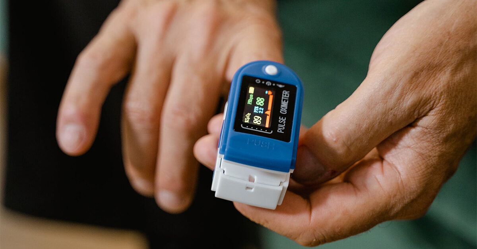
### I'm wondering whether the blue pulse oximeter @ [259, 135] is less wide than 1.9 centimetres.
Nope.

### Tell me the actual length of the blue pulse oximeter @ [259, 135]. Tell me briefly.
Best guess, 6.2 centimetres.

